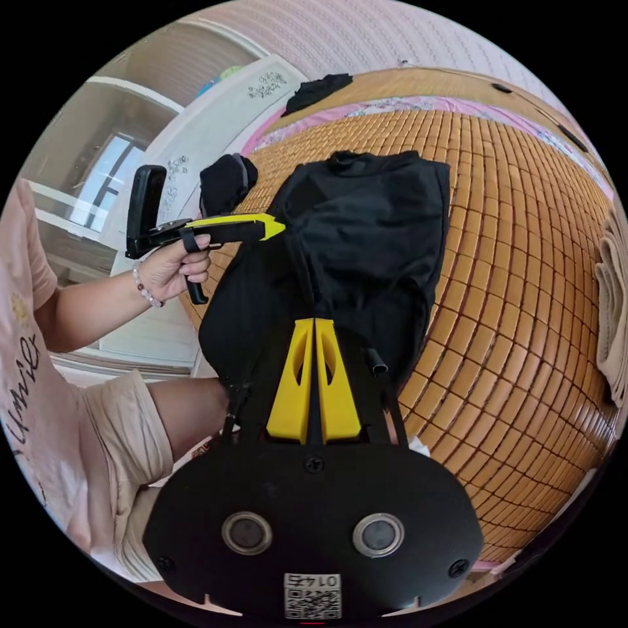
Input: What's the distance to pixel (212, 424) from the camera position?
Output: 0.438 metres, roughly.
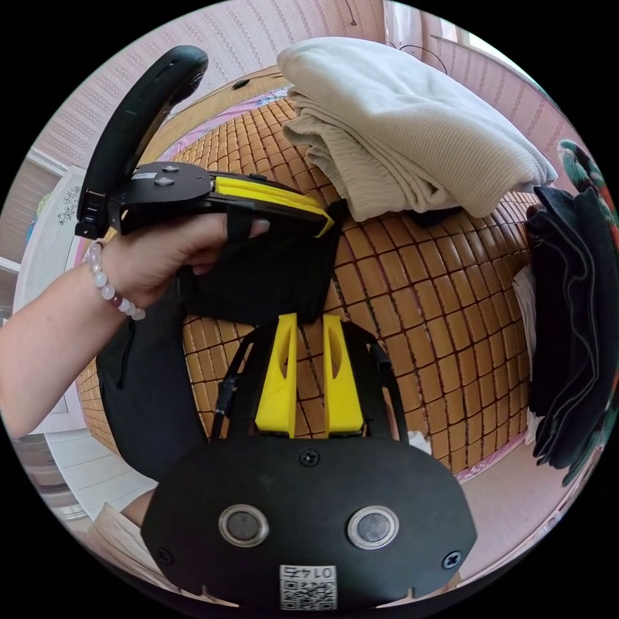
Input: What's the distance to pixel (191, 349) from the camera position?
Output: 0.258 metres, roughly.
